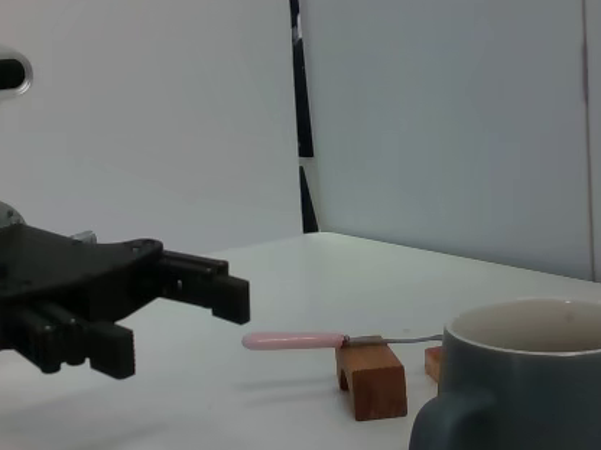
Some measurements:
Pixel 10,108 and pixel 318,147: which of them is farther from the lens? Pixel 318,147.
If I'm looking through this camera, how far away is pixel 337,206? ~1.092 m.
Pixel 556,378 is how far from pixel 288,3? ~0.809 m.
what is distance of pixel 379,150 to the camera ~0.994 m.
